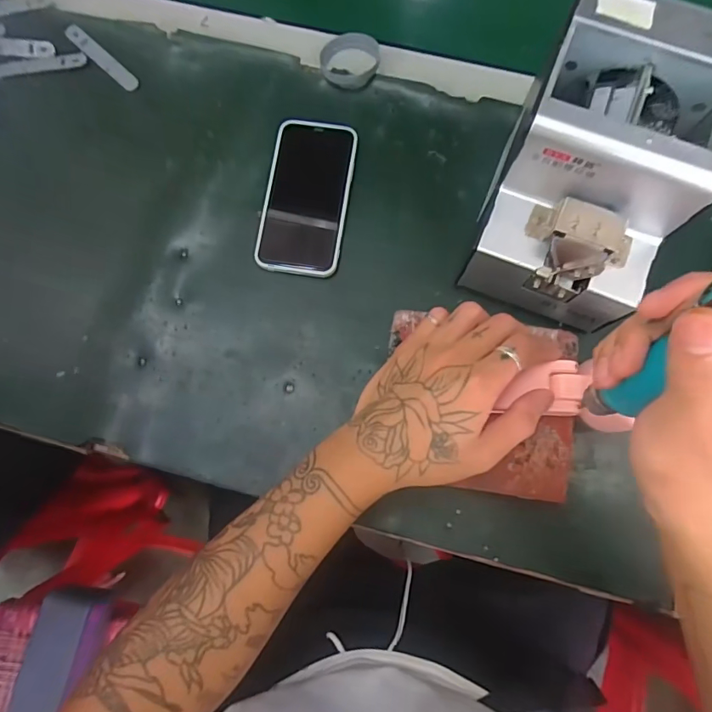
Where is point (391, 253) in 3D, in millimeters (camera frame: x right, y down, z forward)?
(32, -93, 434)

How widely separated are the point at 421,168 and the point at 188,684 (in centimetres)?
44.1

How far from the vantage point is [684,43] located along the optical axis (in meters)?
0.298

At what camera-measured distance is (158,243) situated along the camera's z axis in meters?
0.434

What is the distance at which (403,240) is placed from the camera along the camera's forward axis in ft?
1.434

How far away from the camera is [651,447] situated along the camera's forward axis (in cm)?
23.4

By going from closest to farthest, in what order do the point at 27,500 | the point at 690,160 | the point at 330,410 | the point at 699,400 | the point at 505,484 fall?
the point at 699,400, the point at 690,160, the point at 505,484, the point at 330,410, the point at 27,500

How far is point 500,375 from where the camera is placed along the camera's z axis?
1.004ft

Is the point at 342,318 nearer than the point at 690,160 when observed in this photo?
No

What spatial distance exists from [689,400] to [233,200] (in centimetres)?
38.0

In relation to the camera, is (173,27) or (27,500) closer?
(173,27)

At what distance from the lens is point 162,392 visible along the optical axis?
404 mm

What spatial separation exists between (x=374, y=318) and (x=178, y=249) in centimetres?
19.0

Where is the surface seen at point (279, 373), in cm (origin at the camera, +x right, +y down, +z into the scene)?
(-6.7, 1.5, 41.2)

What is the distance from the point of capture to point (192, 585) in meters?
0.312

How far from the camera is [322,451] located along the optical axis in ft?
1.096

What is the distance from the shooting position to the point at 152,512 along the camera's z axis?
1.029 m

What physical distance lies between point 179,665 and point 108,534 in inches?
26.02

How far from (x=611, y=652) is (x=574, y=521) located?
0.743 m

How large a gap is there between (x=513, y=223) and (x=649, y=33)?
136 millimetres

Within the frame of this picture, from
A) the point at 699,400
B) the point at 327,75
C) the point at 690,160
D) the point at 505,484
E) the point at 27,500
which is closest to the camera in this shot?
the point at 699,400

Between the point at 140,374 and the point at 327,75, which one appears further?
the point at 327,75

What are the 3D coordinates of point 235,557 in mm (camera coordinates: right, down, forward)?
(-79, 132, 312)
